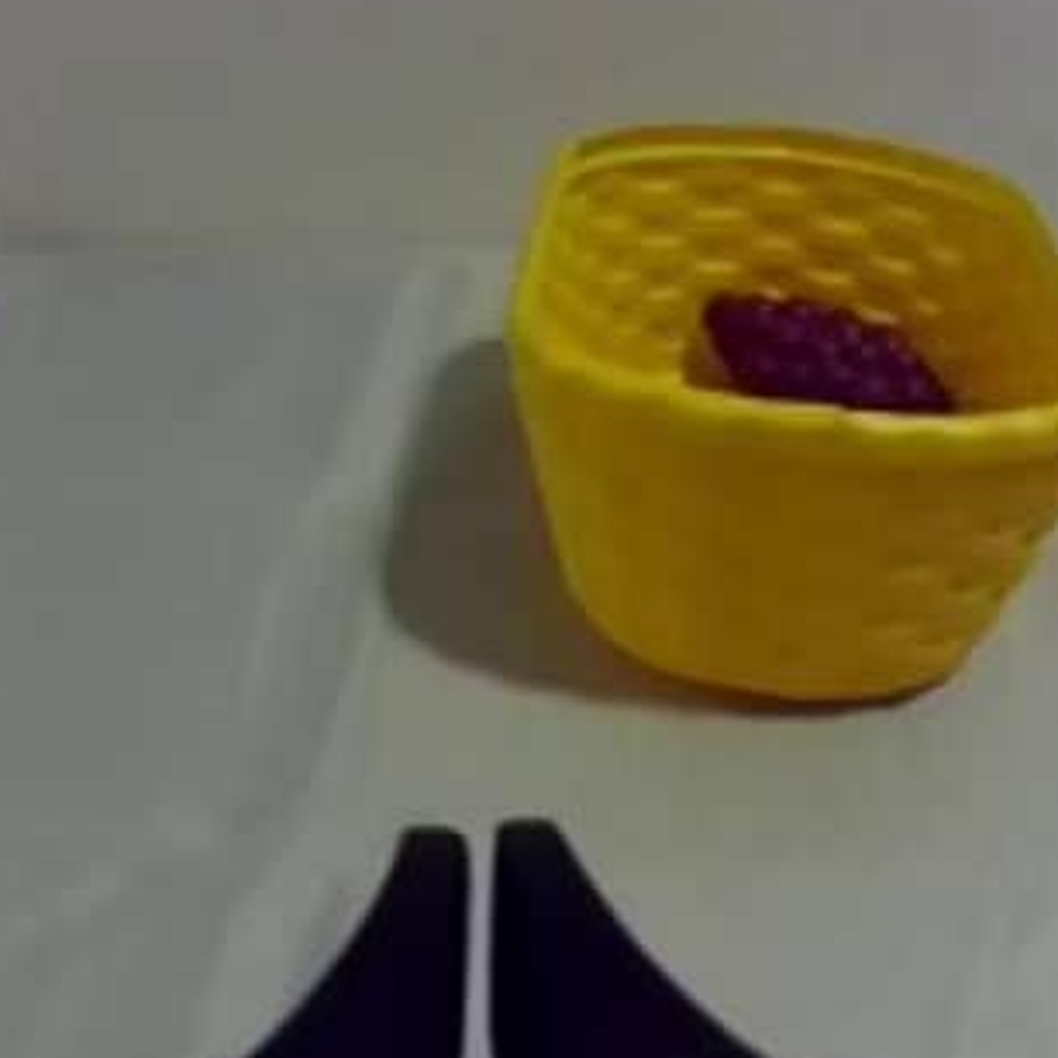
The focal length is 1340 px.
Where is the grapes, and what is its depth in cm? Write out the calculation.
Location: (825, 353)
Endpoints: (697, 336), (933, 366)
Apparent size = sqrt((933 - 697)^2 + (366 - 336)^2) = 238 px
Real size: about 9.6 cm
Distance from the camera = focal length * real size / apparent size = 1340 * 9.6 / 238 = 54.1 cm
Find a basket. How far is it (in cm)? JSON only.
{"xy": [808, 449], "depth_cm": 32.9}
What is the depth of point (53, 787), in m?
0.390
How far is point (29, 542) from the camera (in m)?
0.495
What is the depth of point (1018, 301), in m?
0.447
